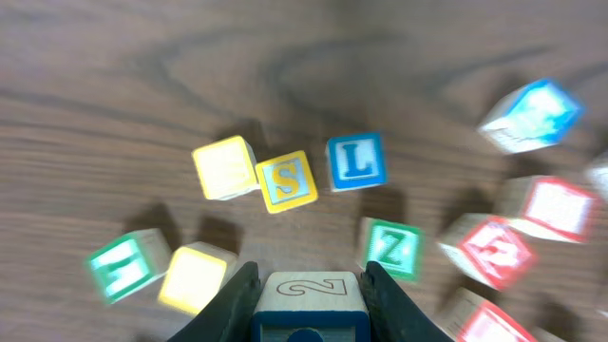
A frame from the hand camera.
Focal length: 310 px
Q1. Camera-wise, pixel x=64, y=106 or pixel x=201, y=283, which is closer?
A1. Pixel x=201, y=283 sits closer.

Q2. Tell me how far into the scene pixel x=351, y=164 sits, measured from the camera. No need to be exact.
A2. Roughly 18 centimeters.

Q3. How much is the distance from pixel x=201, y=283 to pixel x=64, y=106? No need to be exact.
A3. The distance is about 16 centimeters.

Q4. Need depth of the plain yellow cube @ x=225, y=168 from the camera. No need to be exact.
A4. 18 centimeters or so.

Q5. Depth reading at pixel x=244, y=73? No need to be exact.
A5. Its depth is about 22 centimeters.

